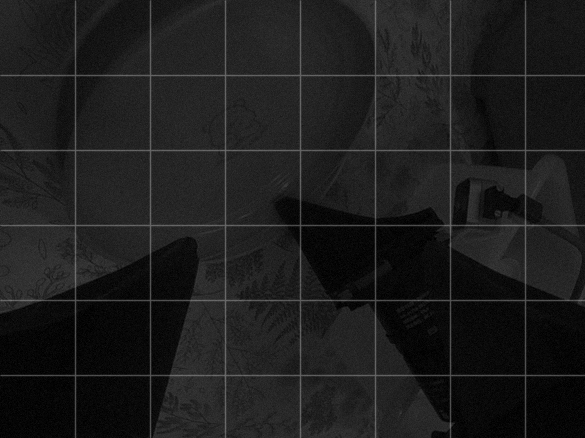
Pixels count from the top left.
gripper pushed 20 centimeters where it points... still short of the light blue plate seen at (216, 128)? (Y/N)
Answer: N
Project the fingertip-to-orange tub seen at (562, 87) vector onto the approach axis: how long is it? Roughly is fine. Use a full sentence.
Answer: To be level with the orange tub seen at (562, 87), the gripper must still advance 24 centimeters.
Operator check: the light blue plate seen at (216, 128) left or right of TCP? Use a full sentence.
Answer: The side of the gripper that the light blue plate seen at (216, 128) is on is the left.
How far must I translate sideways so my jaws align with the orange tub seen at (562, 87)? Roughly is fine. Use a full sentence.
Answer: The off-center distance of the orange tub seen at (562, 87) from the gripper centerline is 24 centimeters to the right.
